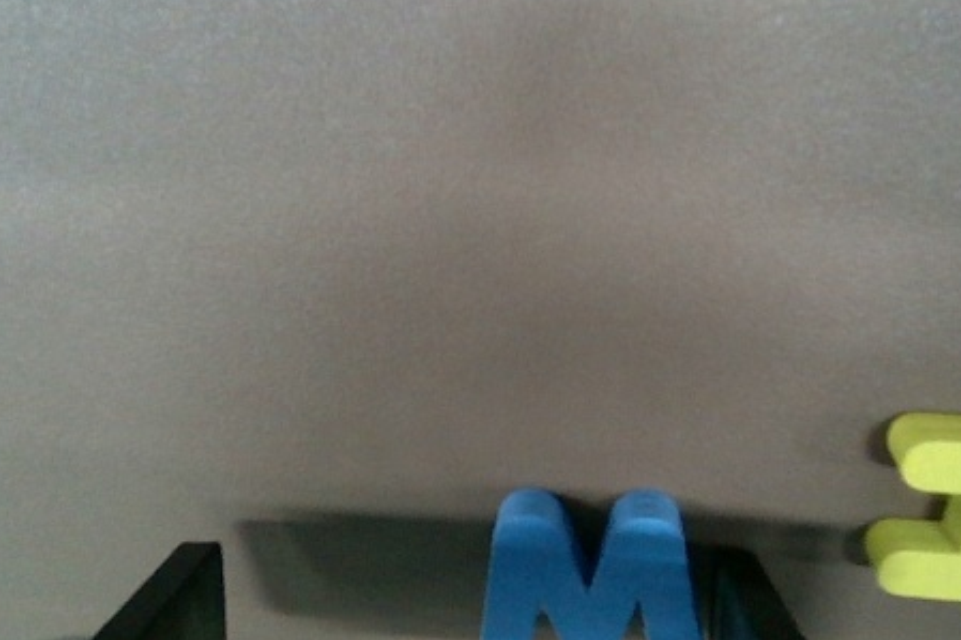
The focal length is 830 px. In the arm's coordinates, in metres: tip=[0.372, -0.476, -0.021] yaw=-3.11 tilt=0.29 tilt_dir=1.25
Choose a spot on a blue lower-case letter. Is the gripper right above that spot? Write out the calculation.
Blue lower-case letter: at (540, 572)
Spot straight below the gripper: (468, 590)
Gap right in the image ≈ 0.017 m
Gap up in the image ≈ 0.022 m
Image right, in the arm's axes = (cos(yaw), sin(yaw)) = (cos(-3.11), sin(-3.11)) = (-1.000, -0.032)
Image up, in the arm's axes = (-sin(yaw), cos(yaw)) = (0.032, -1.000)
Move = gap right × image right + gap up × image up = 0.017 × (-1.000, -0.032) + 0.022 × (0.032, -1.000) = (-0.016, -0.023) m
Goal = tip + move = (0.372, -0.476) + (-0.016, -0.023) = (0.356, -0.499) m
Distance to move = √((-0.016)² + (-0.023)²) = 0.028 m
Lined up (within 0.02 m)? 0.028 ≥ 0.02, so no
